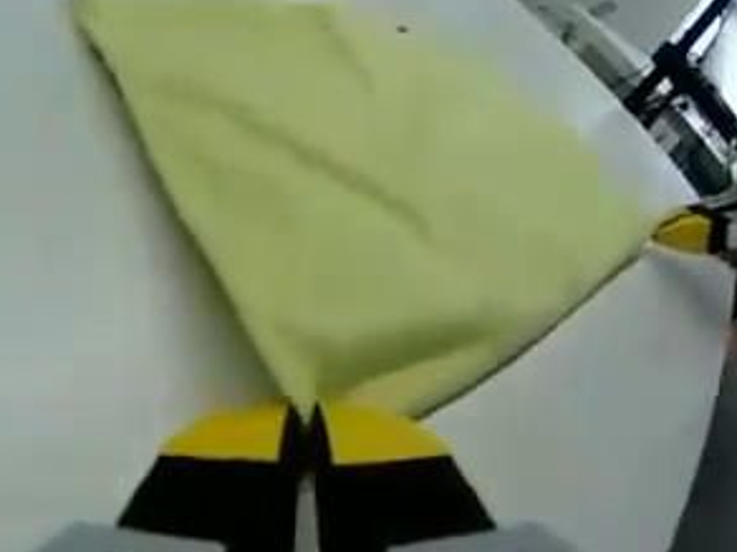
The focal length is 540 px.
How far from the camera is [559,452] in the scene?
193 millimetres

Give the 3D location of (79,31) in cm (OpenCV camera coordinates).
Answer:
(-11.4, -9.5, 17.3)

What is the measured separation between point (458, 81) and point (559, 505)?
28.3 cm

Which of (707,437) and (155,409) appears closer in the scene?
(155,409)

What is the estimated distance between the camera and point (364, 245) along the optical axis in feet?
0.589

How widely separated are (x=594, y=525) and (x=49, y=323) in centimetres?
19.9

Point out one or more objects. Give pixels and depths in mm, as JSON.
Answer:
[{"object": "pale yellow garment", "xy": [352, 182], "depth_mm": 197}]

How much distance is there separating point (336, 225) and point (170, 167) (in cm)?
5.8

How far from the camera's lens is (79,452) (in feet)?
0.329

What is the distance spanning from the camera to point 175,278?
0.463ft

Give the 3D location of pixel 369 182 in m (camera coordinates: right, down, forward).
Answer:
(0.001, -0.036, 0.203)

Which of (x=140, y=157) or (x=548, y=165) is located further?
(x=548, y=165)

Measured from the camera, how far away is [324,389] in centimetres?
14.0

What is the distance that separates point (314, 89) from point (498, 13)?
559 mm

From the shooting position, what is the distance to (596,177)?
0.405m

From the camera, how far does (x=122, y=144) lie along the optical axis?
155mm

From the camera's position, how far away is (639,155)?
0.624m

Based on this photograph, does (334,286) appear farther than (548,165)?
No
